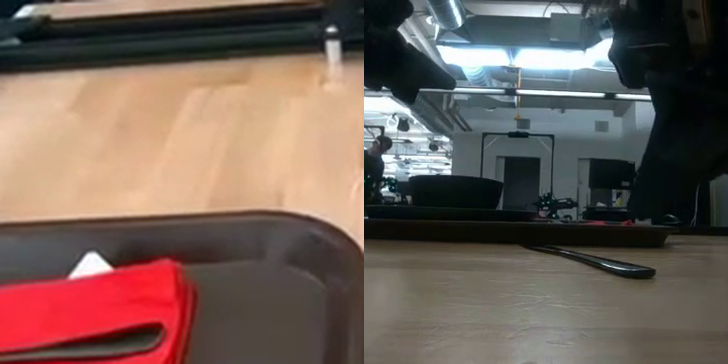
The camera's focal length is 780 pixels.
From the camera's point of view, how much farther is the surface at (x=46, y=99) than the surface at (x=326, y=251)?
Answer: 11.0in.
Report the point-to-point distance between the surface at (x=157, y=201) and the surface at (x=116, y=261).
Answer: 3.2in.
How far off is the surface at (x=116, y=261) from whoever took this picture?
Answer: 17.7in.
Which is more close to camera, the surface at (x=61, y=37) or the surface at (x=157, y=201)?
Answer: The surface at (x=157, y=201).
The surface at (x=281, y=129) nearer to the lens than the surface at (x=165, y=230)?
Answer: Nope.
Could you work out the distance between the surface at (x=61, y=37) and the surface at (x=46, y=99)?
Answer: 4.0in.
